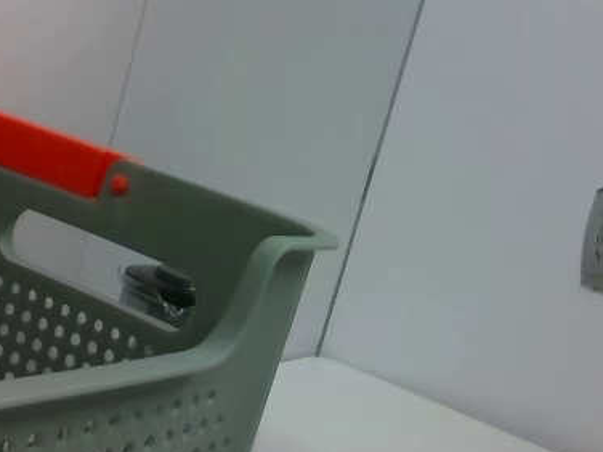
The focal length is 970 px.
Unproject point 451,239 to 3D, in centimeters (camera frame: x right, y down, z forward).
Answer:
(14.1, 1.3, 92.6)

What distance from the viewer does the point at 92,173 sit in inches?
17.14

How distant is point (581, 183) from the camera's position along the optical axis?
2.868 feet

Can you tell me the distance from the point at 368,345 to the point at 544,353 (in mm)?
171

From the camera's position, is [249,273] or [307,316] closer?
[249,273]

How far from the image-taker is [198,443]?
31.1cm

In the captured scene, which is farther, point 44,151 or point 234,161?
point 234,161

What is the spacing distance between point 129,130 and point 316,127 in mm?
246

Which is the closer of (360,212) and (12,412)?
(12,412)

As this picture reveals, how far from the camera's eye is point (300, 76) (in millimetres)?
795

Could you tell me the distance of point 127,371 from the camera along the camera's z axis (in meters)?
0.252

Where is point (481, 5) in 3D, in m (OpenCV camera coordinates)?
(0.166, -0.203, 0.914)

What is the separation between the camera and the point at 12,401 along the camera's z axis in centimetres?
21.2

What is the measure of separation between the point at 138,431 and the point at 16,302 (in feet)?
0.639

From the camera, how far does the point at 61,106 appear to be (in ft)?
1.884

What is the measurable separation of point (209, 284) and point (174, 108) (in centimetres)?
29.3

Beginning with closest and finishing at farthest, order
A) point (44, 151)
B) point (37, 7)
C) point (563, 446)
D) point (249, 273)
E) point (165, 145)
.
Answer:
point (249, 273) < point (44, 151) < point (37, 7) < point (165, 145) < point (563, 446)

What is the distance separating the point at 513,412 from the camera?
90.0 centimetres

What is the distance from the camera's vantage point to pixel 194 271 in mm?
403

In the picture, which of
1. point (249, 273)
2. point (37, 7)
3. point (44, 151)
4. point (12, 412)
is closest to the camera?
point (12, 412)

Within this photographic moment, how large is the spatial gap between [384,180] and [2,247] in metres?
0.551

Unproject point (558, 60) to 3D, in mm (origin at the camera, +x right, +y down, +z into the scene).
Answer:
(228, -147, 883)

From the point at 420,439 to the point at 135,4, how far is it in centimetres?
42.1
